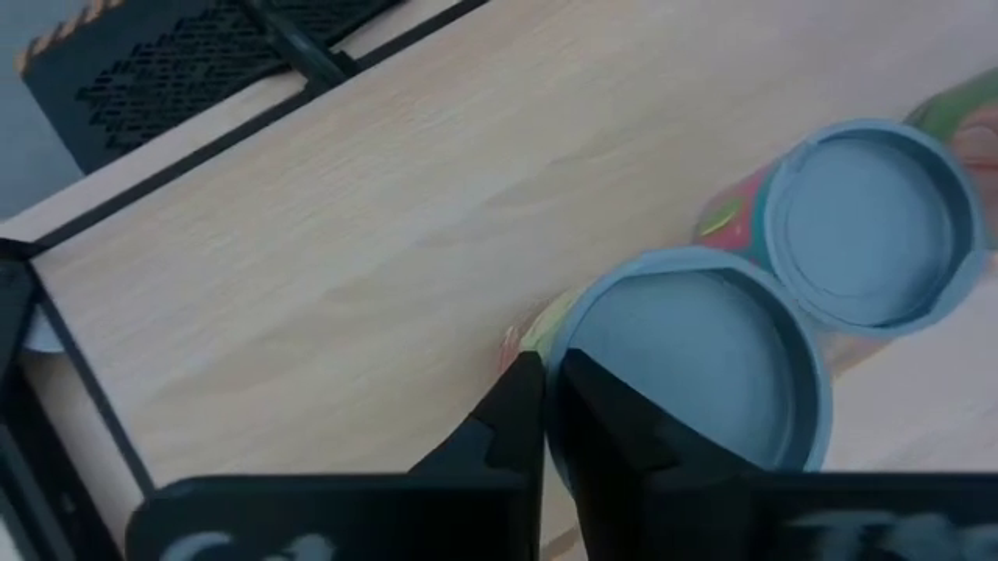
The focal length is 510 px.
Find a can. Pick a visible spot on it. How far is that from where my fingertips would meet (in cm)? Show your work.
Where the fingertips would meet: pixel (550, 374), depth: about 11.0 cm
Can: pixel (853, 217), depth: about 14.9 cm
Forward = object depth - fingertip depth = 14.9 - 11.0 = 3.9 cm
Right of the fingertips: about 9.4 cm
Down from the fingertips: about -4.0 cm
Straight-line distance = sqrt(forward^2 + right^2 + down^2) = sqrt(3.9^2 + 9.4^2 + (-4.0)^2) = 10.9 cm
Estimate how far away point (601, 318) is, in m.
0.113
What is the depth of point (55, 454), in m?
0.223
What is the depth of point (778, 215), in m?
0.147
